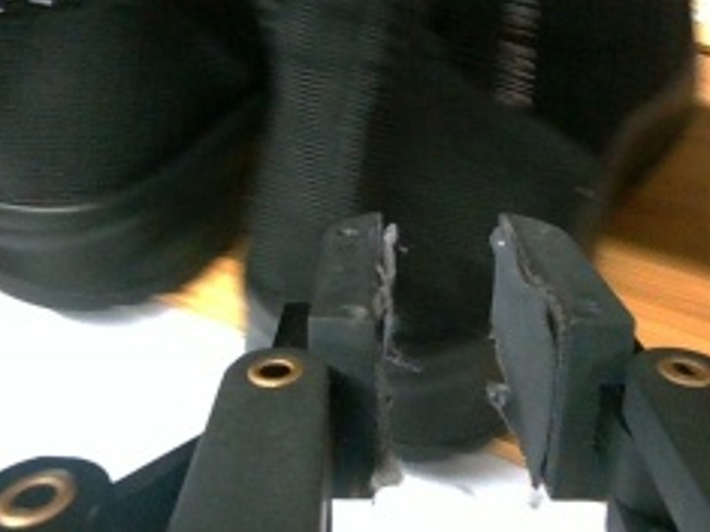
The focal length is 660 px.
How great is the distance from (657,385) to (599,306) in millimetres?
12

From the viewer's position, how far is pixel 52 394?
0.206 m

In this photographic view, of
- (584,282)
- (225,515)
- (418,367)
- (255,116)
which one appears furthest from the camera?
(255,116)

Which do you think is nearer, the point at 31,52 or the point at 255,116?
the point at 31,52

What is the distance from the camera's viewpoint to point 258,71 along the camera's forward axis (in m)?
0.217

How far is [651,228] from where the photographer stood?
0.687ft

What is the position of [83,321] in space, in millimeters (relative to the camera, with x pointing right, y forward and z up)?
(-91, 224, -18)

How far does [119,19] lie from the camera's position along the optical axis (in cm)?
17.5

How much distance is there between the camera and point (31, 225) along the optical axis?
18.4cm

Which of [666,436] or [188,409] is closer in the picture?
[666,436]

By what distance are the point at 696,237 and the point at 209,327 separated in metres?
0.159

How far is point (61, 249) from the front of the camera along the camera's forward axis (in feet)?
0.619

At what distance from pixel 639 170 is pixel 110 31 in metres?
0.175

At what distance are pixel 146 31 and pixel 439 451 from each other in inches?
5.40

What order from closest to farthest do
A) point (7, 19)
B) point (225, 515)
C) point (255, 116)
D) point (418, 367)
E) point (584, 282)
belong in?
point (225, 515) → point (584, 282) → point (418, 367) → point (7, 19) → point (255, 116)

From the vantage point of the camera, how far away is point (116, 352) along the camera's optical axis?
8.42 inches

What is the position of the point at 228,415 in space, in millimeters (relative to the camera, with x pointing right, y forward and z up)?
(-12, 66, -15)

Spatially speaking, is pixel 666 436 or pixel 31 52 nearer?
pixel 666 436

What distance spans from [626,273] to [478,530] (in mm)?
90

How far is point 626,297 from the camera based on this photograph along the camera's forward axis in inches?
7.60

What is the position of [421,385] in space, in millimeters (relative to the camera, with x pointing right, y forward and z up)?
(14, 142, -25)

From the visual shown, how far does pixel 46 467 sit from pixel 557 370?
0.054 m

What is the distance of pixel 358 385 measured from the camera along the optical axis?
0.246ft
